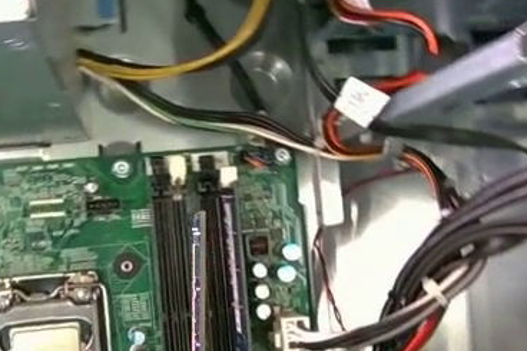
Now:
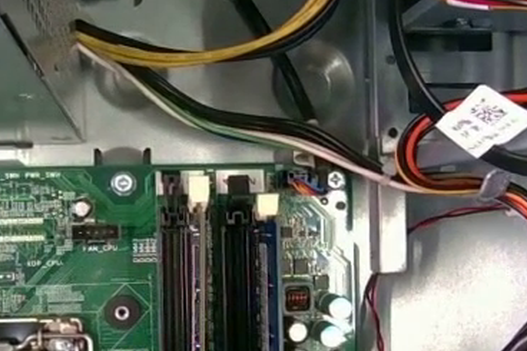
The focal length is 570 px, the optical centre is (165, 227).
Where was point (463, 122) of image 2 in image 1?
[348, 103]
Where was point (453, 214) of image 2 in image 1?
[379, 176]
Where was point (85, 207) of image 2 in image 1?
[94, 186]
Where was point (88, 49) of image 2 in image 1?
[88, 69]
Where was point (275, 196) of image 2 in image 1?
[234, 169]
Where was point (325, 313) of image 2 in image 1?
[280, 256]
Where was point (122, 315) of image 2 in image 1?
[127, 268]
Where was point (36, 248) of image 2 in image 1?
[59, 221]
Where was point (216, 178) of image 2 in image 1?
[191, 159]
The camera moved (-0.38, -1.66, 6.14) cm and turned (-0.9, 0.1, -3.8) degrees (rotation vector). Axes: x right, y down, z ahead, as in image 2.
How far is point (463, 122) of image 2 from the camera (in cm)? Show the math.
Match in image 1: (348, 103)
Lens distortion: small
Corrected for the turn = (348, 103) rotated by (0.9, -0.1, 3.8) degrees = (356, 106)
Disparity in x = 356 − 463 = -107 px
Pixels from centre = 356 − 165 = 191 px
Depth = (focal length × move right − pixels from centre × move ahead) / disparity = (570 × (-0.38) − 191 × 6.14) / (-107) = (-216.6 − 1172.74) / (-107) = -1389.34 / (-107) = 13.0 cm
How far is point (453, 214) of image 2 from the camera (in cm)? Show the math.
Match in image 1: (379, 176)
Lens distortion: small
Corrected for the turn = (379, 176) rotated by (0.9, -0.1, 3.8) degrees = (381, 181)
Disparity in x = 381 − 453 = -72 px
Pixels from centre = 381 − 165 = 216 px
Depth = (focal length × move right − pixels from centre × move ahead) / disparity = (570 × (-0.38) − 216 × 6.14) / (-72) = (-216.6 − 1326.24) / (-72) = -1542.84 / (-72) = 21.4 cm
